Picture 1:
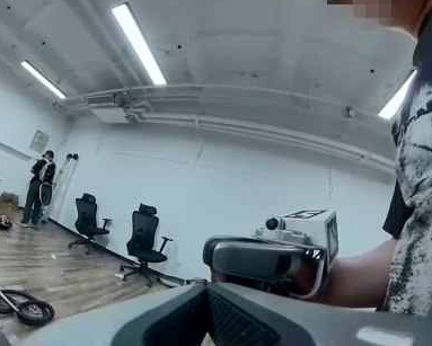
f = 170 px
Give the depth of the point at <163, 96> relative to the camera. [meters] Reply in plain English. From where the picture was taken, the point at <163, 96> is about 3.13 m away.
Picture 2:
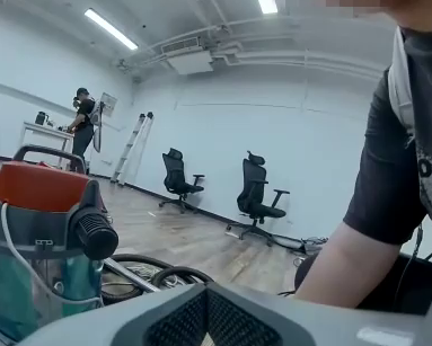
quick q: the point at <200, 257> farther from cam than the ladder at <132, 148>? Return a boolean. false
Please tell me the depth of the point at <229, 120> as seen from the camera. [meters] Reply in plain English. In this image, the depth of the point at <229, 120> is roughly 2.98 m.
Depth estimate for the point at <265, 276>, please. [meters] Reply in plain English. The z-distance from the camera to the point at <265, 276> is 0.97 m.
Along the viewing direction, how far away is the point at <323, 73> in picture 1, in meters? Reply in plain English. The estimated depth of the point at <323, 73> in picture 1 from the camera is 2.36 m.
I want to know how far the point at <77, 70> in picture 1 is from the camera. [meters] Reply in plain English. The scene depth at the point at <77, 70> in picture 1 is 2.73 m.
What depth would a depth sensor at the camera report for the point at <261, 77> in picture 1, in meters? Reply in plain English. As far as I can tell, the point at <261, 77> in picture 1 is 2.77 m from the camera.
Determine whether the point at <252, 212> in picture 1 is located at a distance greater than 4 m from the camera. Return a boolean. false
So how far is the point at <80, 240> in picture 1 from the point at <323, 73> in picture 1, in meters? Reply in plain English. Straight-line distance, the point at <80, 240> in picture 1 to the point at <323, 73> in picture 1: 5.11 m.
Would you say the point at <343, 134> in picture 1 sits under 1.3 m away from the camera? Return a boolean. false
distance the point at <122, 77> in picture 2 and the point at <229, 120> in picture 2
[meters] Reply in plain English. Taking depth into account, the point at <122, 77> in picture 2 and the point at <229, 120> in picture 2 are 3.24 m apart.
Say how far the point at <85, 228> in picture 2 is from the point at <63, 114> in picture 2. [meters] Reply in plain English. The point at <85, 228> in picture 2 and the point at <63, 114> in picture 2 are 4.42 m apart.
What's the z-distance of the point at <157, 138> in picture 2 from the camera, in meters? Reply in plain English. The picture puts the point at <157, 138> in picture 2 at a depth of 3.60 m.
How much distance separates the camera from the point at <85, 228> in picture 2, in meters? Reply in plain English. The point at <85, 228> in picture 2 is at a depth of 0.18 m.
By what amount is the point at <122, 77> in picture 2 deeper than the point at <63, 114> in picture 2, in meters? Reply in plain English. Depth-wise, the point at <122, 77> in picture 2 exceeds the point at <63, 114> in picture 2 by 0.98 m.
